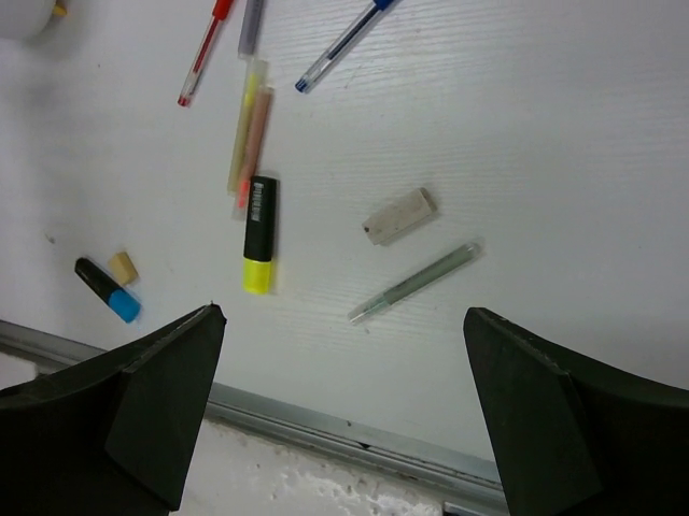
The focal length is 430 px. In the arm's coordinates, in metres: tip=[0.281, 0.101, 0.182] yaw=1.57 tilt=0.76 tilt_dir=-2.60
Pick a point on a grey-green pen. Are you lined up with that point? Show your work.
Grey-green pen: pixel (467, 253)
Spot straight below the gripper: (454, 233)
Error right in the picture ≈ 0.011 m
Error up in the picture ≈ -0.012 m
Picture right, in the arm's axes = (cos(yaw), sin(yaw)) = (cos(1.57), sin(1.57)) = (0.001, 1.000)
Picture up, in the arm's axes = (-sin(yaw), cos(yaw)) = (-1.000, 0.001)
Move = error right · picture right + error up · picture up = 0.011 · (0.001, 1.000) + (-0.012) · (-1.000, 0.001) = (0.012, 0.011) m
New position = tip + move = (0.281, 0.101) + (0.012, 0.011) = (0.293, 0.112) m
Length of the move = √(0.012² + 0.011²) = 0.016 m
Lined up (within 0.02 m)? 0.016 < 0.02, so yes
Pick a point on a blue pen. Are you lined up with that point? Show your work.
Blue pen: pixel (309, 75)
Spot straight below the gripper: (454, 233)
Error right in the picture ≈ -0.116 m
Error up in the picture ≈ 0.118 m
Picture right, in the arm's axes = (cos(yaw), sin(yaw)) = (cos(1.57), sin(1.57)) = (0.001, 1.000)
Picture up, in the arm's axes = (-sin(yaw), cos(yaw)) = (-1.000, 0.001)
Move = error right · picture right + error up · picture up = -0.116 · (0.001, 1.000) + 0.118 · (-1.000, 0.001) = (-0.118, -0.116) m
New position = tip + move = (0.281, 0.101) + (-0.118, -0.116) = (0.163, -0.015) m
Length of the move = √((-0.118)² + (-0.116)²) = 0.165 m
Lined up (within 0.02 m)? 0.165 ≥ 0.02, so no
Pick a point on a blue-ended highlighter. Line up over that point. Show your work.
Blue-ended highlighter: pixel (101, 284)
Spot straight below the gripper: (454, 233)
Error right in the picture ≈ -0.397 m
Error up in the picture ≈ -0.083 m
Picture right, in the arm's axes = (cos(yaw), sin(yaw)) = (cos(1.57), sin(1.57)) = (0.001, 1.000)
Picture up, in the arm's axes = (-sin(yaw), cos(yaw)) = (-1.000, 0.001)
Move = error right · picture right + error up · picture up = -0.397 · (0.001, 1.000) + (-0.083) · (-1.000, 0.001) = (0.083, -0.397) m
New position = tip + move = (0.281, 0.101) + (0.083, -0.397) = (0.364, -0.296) m
Length of the move = √(0.083² + (-0.397)²) = 0.406 m
Lined up before moving (within 0.02 m)? 0.406 ≥ 0.02, so no
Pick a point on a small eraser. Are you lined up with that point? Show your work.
Small eraser: pixel (415, 206)
Spot straight below the gripper: (454, 233)
Error right in the picture ≈ -0.027 m
Error up in the picture ≈ 0.020 m
Picture right, in the arm's axes = (cos(yaw), sin(yaw)) = (cos(1.57), sin(1.57)) = (0.001, 1.000)
Picture up, in the arm's axes = (-sin(yaw), cos(yaw)) = (-1.000, 0.001)
Move = error right · picture right + error up · picture up = -0.027 · (0.001, 1.000) + 0.020 · (-1.000, 0.001) = (-0.020, -0.027) m
New position = tip + move = (0.281, 0.101) + (-0.020, -0.027) = (0.261, 0.074) m
Length of the move = √((-0.020)² + (-0.027)²) = 0.034 m
Lined up (within 0.02 m)? 0.034 ≥ 0.02, so no
